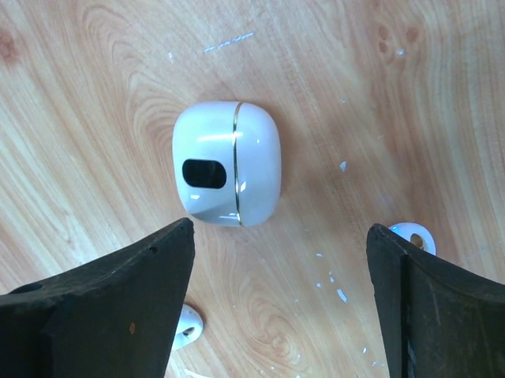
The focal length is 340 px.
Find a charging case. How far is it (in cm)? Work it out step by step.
Pixel: (226, 143)
Opposite edges: (226, 101), (226, 225)
Size in pixels = 225 − 101 = 124 px
Physical size ≈ 5.1 cm
Distance from the camera = focal length × physical size ÷ size in pixels = 340 × 5.1 ÷ 124 = 14.0 cm
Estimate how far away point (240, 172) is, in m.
0.132
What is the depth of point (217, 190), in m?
0.135
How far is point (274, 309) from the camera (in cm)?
18.5
